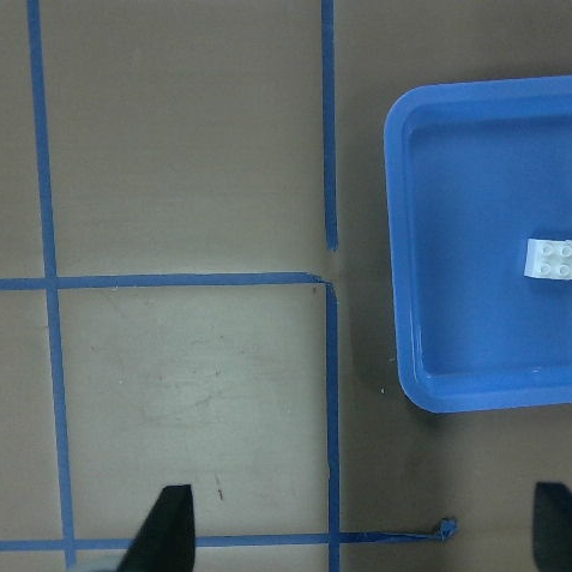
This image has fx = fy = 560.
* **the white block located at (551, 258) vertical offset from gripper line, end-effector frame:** 49 mm up.
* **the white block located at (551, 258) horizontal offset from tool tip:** 175 mm right.
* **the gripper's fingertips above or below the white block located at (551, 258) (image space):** Below.
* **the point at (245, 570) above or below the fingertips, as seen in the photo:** Below.
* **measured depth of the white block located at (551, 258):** 464 mm.
